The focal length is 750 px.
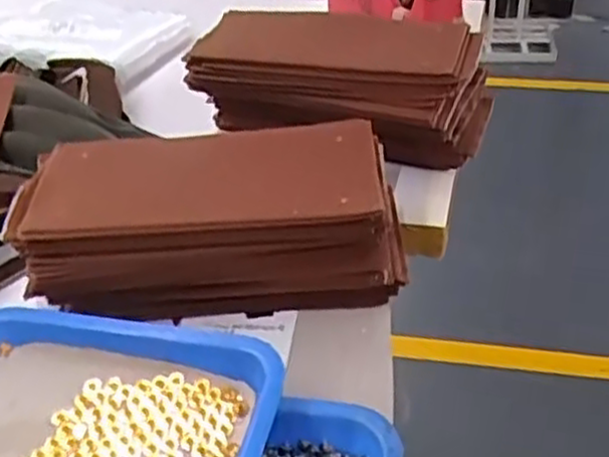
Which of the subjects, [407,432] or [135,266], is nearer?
[135,266]

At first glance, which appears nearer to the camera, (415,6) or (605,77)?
(415,6)

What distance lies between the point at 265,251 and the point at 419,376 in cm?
91.6

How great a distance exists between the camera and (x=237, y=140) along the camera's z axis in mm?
597

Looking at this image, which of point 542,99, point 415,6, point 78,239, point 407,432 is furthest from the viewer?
point 542,99

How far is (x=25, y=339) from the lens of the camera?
0.505 meters

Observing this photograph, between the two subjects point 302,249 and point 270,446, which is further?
point 302,249

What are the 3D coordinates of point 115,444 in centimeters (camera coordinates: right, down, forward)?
(-11.1, 12.6, 45.3)

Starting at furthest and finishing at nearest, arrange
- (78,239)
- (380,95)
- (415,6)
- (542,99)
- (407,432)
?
(542,99) > (407,432) > (415,6) > (380,95) > (78,239)

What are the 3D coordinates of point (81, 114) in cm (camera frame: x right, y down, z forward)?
(-20.6, -10.6, 70.3)

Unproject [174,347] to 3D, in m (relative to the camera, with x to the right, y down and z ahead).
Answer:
(-0.082, 0.076, 0.486)

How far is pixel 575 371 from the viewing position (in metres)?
1.353

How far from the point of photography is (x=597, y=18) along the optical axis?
2.375 meters

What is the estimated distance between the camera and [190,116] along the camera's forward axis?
777 mm

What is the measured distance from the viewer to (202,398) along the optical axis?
47.5 cm

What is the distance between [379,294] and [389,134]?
0.537 ft

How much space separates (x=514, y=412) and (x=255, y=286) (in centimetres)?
93.5

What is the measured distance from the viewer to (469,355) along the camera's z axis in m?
1.390

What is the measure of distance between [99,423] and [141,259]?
117 millimetres

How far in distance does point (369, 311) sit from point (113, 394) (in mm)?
192

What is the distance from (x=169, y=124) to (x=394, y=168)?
25.4 cm

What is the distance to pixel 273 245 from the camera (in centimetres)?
53.2

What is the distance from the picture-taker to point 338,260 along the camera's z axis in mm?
540
